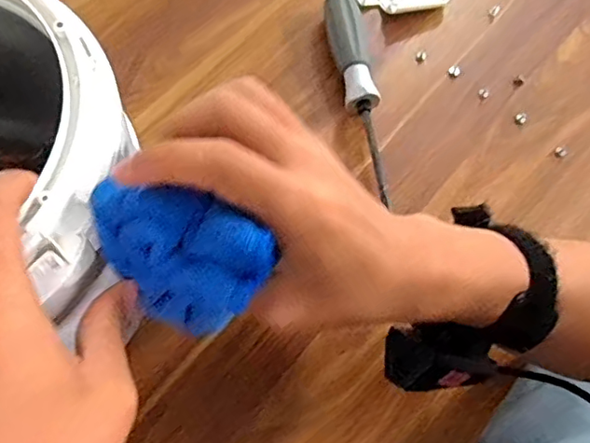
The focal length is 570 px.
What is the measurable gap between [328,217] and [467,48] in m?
0.363

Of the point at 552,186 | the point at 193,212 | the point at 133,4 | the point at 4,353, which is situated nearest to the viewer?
the point at 4,353

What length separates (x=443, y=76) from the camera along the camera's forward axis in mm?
498

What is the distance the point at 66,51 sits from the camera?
239 millimetres

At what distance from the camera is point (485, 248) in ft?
0.959

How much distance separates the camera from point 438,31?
52.4cm

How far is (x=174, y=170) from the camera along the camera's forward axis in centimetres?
20.5

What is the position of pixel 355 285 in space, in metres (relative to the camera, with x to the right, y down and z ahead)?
(0.025, 0.027, 0.240)

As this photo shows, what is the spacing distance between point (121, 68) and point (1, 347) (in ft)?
1.193

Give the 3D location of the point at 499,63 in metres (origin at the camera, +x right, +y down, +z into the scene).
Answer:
(0.174, -0.135, 0.509)

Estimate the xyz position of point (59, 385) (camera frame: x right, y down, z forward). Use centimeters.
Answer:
(-7.3, 5.1, 16.8)

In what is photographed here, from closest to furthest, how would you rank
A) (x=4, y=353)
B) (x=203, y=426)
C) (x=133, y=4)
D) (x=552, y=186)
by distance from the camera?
(x=4, y=353)
(x=203, y=426)
(x=552, y=186)
(x=133, y=4)

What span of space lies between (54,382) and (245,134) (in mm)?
113

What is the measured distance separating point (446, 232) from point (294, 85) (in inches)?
9.27

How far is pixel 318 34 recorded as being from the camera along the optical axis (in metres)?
0.502

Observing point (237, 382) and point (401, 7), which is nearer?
point (237, 382)

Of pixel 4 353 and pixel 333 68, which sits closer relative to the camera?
pixel 4 353

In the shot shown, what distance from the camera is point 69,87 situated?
0.231 m

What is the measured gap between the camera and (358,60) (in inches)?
18.49

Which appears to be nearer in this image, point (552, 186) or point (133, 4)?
point (552, 186)

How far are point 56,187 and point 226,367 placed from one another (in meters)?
0.199

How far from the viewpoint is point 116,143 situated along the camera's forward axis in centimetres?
24.4

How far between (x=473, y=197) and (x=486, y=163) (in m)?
0.034
